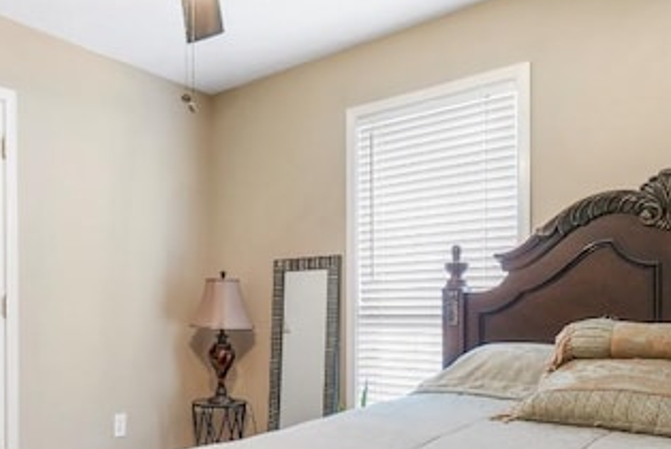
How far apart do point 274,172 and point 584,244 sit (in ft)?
5.87

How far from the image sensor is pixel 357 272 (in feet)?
11.5

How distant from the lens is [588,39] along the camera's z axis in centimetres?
306

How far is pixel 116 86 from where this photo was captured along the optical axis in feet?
11.8

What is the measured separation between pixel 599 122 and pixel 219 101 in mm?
2277

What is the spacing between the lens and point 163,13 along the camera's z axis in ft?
10.2

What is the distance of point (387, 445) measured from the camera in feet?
4.89

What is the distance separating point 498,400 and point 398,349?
1.00m

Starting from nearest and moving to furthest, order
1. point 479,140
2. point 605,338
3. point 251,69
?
point 605,338
point 479,140
point 251,69

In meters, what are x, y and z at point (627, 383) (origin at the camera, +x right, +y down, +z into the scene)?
(0.82, 0.48, 1.98)

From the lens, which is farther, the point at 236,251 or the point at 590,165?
the point at 236,251

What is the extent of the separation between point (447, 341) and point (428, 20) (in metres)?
1.60

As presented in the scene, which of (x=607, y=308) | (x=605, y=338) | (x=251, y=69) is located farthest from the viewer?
(x=251, y=69)

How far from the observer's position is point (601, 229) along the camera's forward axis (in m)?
2.83

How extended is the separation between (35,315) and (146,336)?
2.51 ft

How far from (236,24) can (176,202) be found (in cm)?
115

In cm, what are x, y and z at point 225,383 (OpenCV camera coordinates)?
(-70, 101, 382)

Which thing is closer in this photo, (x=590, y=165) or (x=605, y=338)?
(x=605, y=338)

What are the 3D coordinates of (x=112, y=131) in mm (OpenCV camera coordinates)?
(-1297, -539, 3519)

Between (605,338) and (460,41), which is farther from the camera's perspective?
(460,41)

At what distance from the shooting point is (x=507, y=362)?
2546mm

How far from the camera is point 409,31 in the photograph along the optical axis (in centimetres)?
353

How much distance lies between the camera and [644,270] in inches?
107
